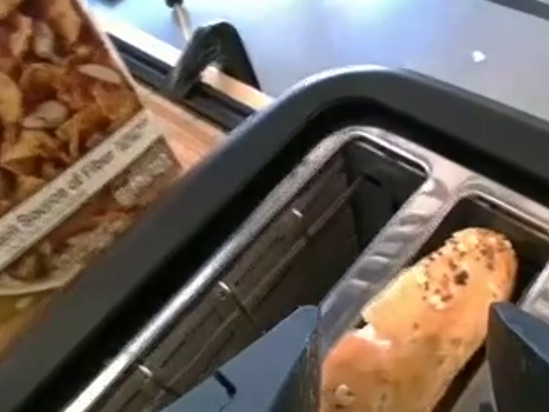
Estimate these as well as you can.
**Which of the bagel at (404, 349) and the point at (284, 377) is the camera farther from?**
My answer is the bagel at (404, 349).

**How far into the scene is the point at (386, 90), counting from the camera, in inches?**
Maybe 7 inches.

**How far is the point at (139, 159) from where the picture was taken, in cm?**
Roughly 36 centimetres from the viewpoint.

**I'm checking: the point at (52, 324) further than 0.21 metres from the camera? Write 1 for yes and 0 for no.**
0

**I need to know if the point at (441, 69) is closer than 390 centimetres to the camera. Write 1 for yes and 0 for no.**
1

